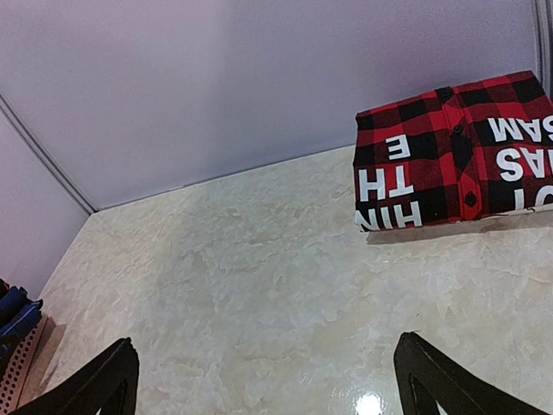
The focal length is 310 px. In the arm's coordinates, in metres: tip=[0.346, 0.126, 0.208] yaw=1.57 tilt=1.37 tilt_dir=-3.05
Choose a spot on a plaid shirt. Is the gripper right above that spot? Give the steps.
Plaid shirt: pixel (447, 155)
Going straight down, the gripper lands: below the image
Gap right in the image ~ 0.159 m
Gap up in the image ~ 0.215 m
Image right, in the arm's axes = (cos(yaw), sin(yaw)) = (cos(1.57), sin(1.57)) = (0.001, 1.000)
Image up, in the arm's axes = (-sin(yaw), cos(yaw)) = (-1.000, 0.001)
Move = gap right * image right + gap up * image up = 0.159 * (0.001, 1.000) + 0.215 * (-1.000, 0.001) = (-0.215, 0.159) m
Goal = tip + move = (0.346, 0.126) + (-0.215, 0.159) = (0.131, 0.285) m
Distance to move = sqrt((-0.215)**2 + 0.159**2) = 0.267 m
Lined up (within 0.02 m)? 0.267 >= 0.02, so no
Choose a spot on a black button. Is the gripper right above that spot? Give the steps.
Black button: pixel (471, 199)
Going straight down, the gripper lands: below the image
Gap right in the image ~ 0.161 m
Gap up in the image ~ 0.167 m
Image right, in the arm's axes = (cos(yaw), sin(yaw)) = (cos(1.57), sin(1.57)) = (0.001, 1.000)
Image up, in the arm's axes = (-sin(yaw), cos(yaw)) = (-1.000, 0.001)
Move = gap right * image right + gap up * image up = 0.161 * (0.001, 1.000) + 0.167 * (-1.000, 0.001) = (-0.167, 0.161) m
Goal = tip + move = (0.346, 0.126) + (-0.167, 0.161) = (0.179, 0.287) m
Distance to move = sqrt((-0.167)**2 + 0.161**2) = 0.232 m
Lined up (within 0.02 m)? 0.232 >= 0.02, so no
